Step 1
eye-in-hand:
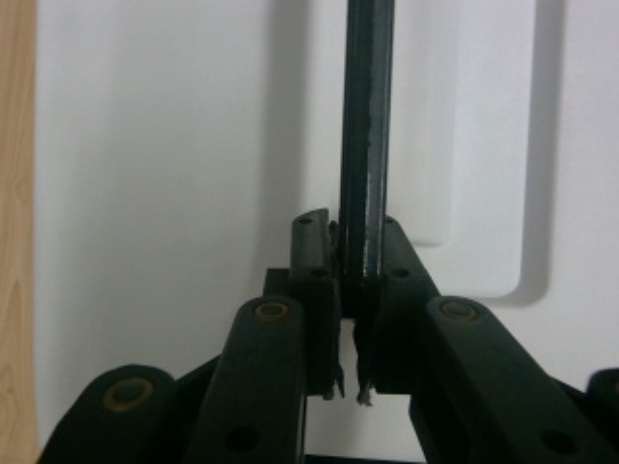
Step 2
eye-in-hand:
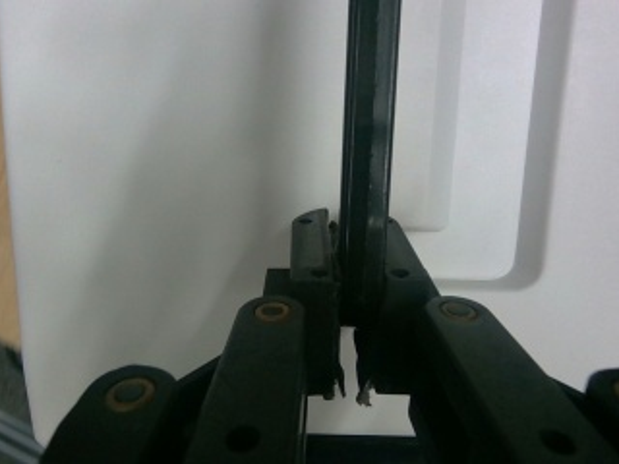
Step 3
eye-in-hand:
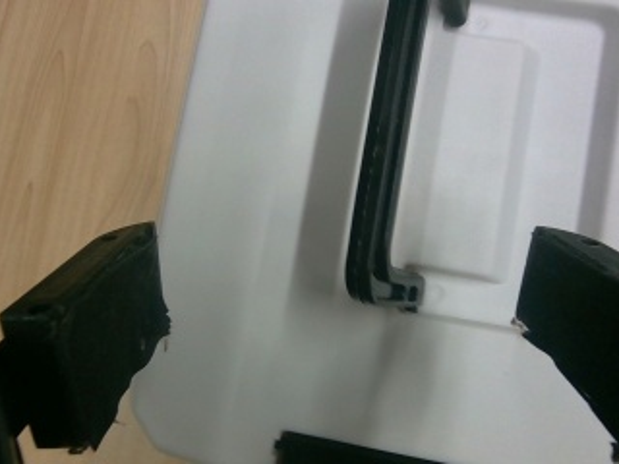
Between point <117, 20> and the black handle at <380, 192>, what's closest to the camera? the black handle at <380, 192>
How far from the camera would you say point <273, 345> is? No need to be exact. 5 inches
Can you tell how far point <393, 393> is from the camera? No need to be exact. 5 inches
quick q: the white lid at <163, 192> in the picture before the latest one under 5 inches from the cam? nope
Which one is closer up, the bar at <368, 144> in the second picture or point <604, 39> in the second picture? the bar at <368, 144> in the second picture
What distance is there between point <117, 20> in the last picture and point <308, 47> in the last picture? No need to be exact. 9 inches
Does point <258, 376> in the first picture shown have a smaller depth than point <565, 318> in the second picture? yep
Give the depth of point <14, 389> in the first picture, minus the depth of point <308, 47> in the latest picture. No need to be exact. 8 inches
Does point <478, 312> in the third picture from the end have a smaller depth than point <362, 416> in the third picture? yep
